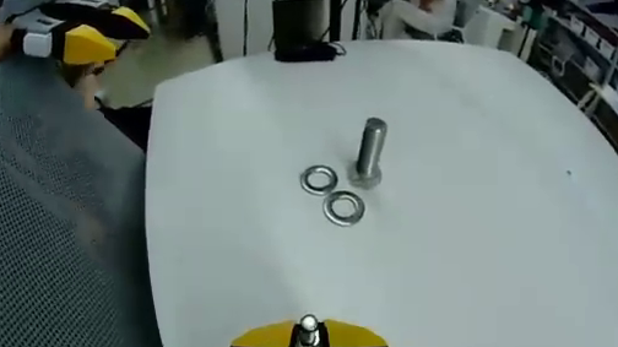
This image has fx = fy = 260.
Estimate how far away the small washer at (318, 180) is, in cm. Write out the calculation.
True span: about 3.6 cm
Edges: (301, 180), (337, 180)
Span in pixels = 337 - 301 = 36 px
Depth = focal length * true span / span in pixels = 260 * 3.6 / 36 = 26.0 cm
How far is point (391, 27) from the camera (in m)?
1.709
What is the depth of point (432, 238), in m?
0.211
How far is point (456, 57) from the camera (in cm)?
49.0
